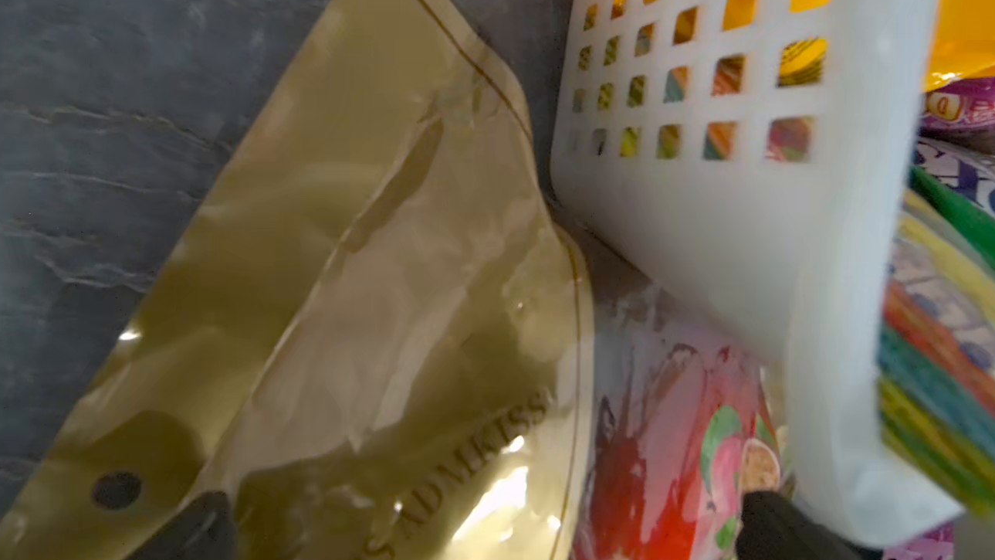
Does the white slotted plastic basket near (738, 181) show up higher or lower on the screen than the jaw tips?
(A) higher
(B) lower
(A) higher
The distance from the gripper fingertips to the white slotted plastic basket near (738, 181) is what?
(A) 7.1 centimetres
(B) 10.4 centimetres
(A) 7.1 centimetres
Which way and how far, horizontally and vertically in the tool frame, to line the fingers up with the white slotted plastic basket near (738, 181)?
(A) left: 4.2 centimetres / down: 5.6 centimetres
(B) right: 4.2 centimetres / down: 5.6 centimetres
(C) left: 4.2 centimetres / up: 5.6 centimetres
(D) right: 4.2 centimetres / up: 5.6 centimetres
(D) right: 4.2 centimetres / up: 5.6 centimetres
